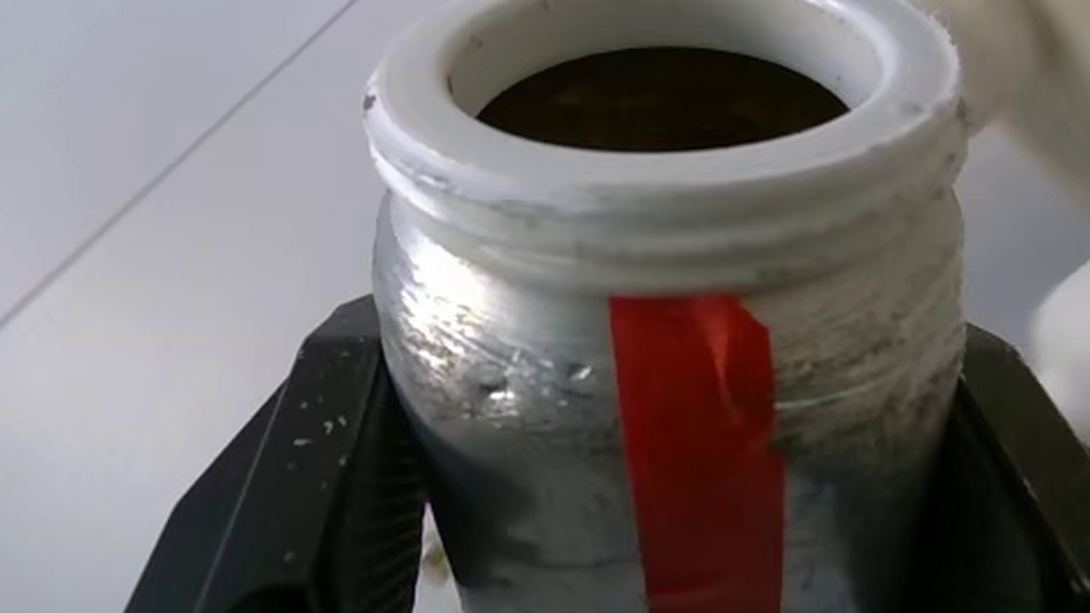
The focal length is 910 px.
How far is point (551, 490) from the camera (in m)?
0.062
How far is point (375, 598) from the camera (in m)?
0.069
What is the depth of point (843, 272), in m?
0.057
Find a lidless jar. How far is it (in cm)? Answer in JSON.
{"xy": [666, 377], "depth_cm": 5.7}
